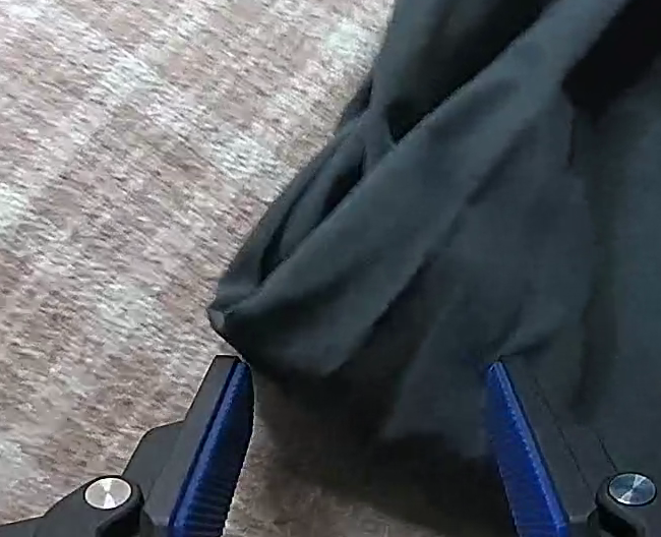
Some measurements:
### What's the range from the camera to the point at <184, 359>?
The camera is 0.143 meters from the point at <184, 359>.

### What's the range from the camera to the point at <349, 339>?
The camera is 0.128 meters from the point at <349, 339>.

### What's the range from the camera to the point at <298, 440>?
The camera is 0.139 meters from the point at <298, 440>.

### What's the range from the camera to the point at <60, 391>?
The camera is 0.134 meters from the point at <60, 391>.

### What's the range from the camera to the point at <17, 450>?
The camera is 0.128 meters from the point at <17, 450>.

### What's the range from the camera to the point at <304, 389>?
The camera is 0.130 meters from the point at <304, 389>.

